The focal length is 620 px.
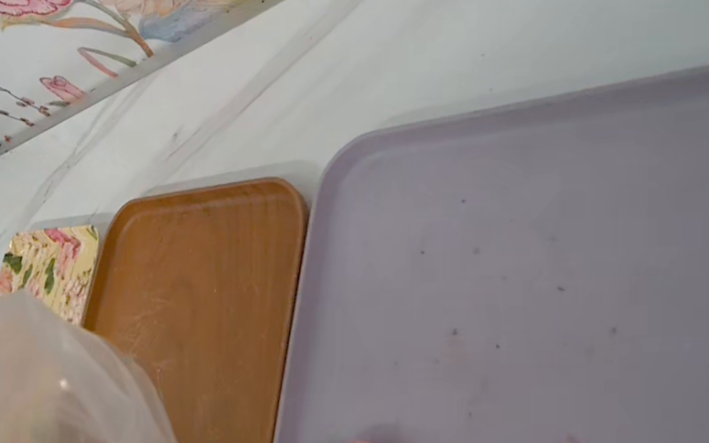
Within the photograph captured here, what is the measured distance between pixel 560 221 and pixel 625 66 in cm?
6.3

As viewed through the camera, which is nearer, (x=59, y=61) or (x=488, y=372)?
(x=488, y=372)

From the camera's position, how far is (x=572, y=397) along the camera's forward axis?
25.4cm

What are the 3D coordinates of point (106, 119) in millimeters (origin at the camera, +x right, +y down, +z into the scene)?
(-247, -96, 572)

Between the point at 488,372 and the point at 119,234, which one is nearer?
the point at 488,372

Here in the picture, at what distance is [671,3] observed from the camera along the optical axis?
10.95 inches

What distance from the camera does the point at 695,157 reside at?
0.830ft

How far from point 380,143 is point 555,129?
8.1 cm

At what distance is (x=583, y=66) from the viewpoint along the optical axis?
0.955ft

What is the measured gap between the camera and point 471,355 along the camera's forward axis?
0.914 ft

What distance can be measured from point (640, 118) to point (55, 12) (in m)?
0.477

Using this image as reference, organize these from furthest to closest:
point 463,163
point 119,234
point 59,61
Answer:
point 59,61
point 119,234
point 463,163

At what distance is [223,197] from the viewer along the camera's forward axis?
0.402m

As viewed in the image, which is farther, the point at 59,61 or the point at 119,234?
the point at 59,61

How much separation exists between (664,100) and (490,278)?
85mm

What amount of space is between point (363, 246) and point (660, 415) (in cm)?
13.1

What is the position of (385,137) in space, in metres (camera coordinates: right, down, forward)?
(0.012, -0.041, 0.328)

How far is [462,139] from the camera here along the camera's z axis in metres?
0.309

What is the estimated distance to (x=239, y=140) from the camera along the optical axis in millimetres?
423

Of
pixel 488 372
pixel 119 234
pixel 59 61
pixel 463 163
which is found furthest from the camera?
pixel 59 61

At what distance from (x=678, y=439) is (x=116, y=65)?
1.797 ft

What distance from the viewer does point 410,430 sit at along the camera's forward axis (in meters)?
0.283

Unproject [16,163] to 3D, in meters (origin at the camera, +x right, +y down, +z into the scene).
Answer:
(-0.435, -0.068, 0.708)
